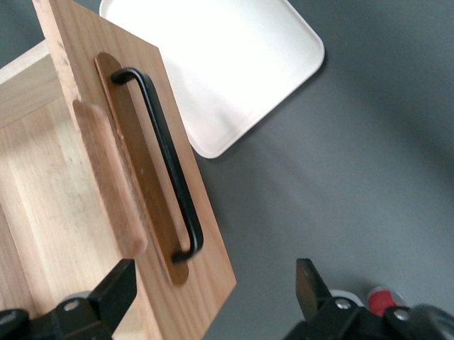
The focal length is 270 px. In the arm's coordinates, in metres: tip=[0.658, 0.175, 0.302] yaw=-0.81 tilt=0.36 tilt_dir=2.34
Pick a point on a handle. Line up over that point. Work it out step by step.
Handle: at (172, 162)
Spot straight below the gripper: (292, 177)
Gap right in the picture ≈ -0.054 m
Gap up in the picture ≈ 0.052 m
Picture right, in the arm's axes = (cos(yaw), sin(yaw)) = (cos(-0.81), sin(-0.81)) = (0.689, -0.724)
Picture up, in the arm's axes = (-sin(yaw), cos(yaw)) = (0.724, 0.689)
Move = gap right · picture right + gap up · picture up = -0.054 · (0.689, -0.724) + 0.052 · (0.724, 0.689) = (0.000, 0.075) m
Goal = tip + move = (0.658, 0.175) + (0.000, 0.075) = (0.658, 0.250) m
Distance to move = √(0.000² + 0.075²) = 0.075 m
Lined up already (within 0.02 m)? 0.075 ≥ 0.02, so no
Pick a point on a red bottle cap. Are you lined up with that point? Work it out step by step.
Red bottle cap: at (383, 298)
Spot straight below the gripper: (292, 177)
Gap right in the picture ≈ 0.139 m
Gap up in the picture ≈ -0.177 m
Picture right, in the arm's axes = (cos(yaw), sin(yaw)) = (cos(-0.81), sin(-0.81)) = (0.689, -0.724)
Picture up, in the arm's axes = (-sin(yaw), cos(yaw)) = (0.724, 0.689)
Move = gap right · picture right + gap up · picture up = 0.139 · (0.689, -0.724) + (-0.177) · (0.724, 0.689) = (-0.032, -0.223) m
Goal = tip + move = (0.658, 0.175) + (-0.032, -0.223) = (0.626, -0.048) m
Distance to move = √((-0.032)² + (-0.223)²) = 0.225 m
Lined up (within 0.02 m)? 0.225 ≥ 0.02, so no
